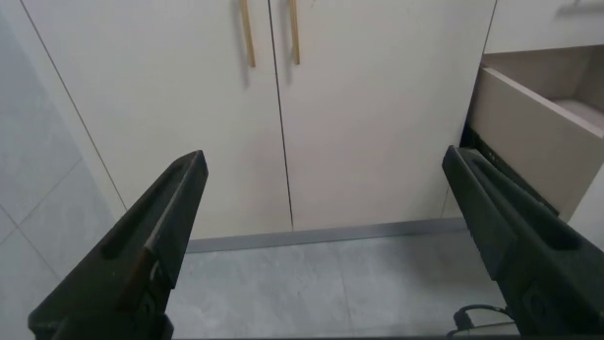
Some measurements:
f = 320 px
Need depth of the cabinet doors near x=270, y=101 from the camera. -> approx. 0.656 m
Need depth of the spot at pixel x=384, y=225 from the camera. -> approx. 0.952 m
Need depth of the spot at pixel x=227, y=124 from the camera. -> approx. 0.675 m
